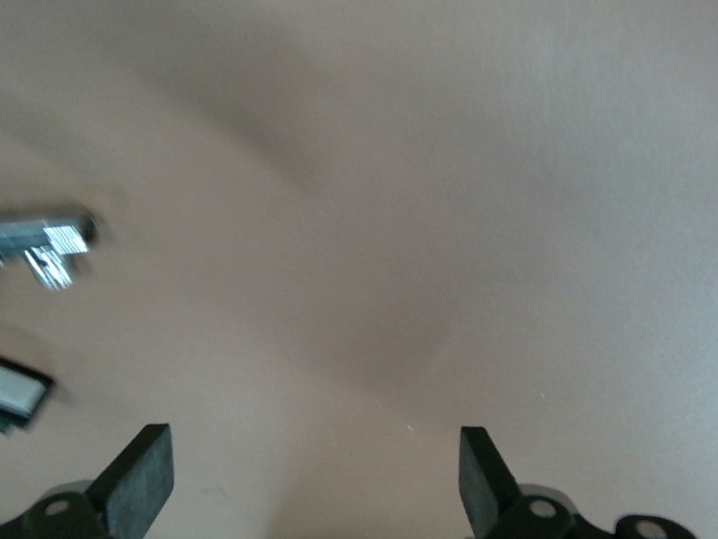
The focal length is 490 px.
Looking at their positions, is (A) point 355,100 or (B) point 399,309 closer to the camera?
(A) point 355,100

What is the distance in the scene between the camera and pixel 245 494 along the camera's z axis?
414 mm

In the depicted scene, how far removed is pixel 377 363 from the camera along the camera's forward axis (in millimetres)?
320

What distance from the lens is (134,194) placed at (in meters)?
0.244

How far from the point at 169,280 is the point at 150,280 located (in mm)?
11

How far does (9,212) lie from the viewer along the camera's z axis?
0.248 meters

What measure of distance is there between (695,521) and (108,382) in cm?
51.6

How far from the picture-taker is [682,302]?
0.962 feet

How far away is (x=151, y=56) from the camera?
206mm

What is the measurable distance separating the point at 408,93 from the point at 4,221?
0.217m

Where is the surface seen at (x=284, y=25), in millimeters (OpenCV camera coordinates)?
(-31, -101, 200)

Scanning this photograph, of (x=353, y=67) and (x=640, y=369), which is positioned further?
(x=640, y=369)

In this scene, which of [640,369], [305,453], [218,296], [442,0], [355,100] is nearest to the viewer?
[442,0]

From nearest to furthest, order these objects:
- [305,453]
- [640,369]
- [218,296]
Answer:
[218,296] < [640,369] < [305,453]

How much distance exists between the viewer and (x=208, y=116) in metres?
0.222

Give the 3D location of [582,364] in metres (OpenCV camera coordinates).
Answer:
(0.147, 0.063, 0.323)

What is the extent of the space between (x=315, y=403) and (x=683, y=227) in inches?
9.76

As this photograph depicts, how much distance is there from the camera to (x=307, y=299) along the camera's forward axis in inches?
11.27

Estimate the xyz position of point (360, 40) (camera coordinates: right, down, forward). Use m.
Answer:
(0.001, -0.096, 0.204)

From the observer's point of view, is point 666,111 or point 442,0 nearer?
point 442,0

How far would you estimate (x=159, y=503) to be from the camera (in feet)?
0.463

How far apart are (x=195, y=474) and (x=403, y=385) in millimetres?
196

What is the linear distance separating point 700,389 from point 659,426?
4.3cm
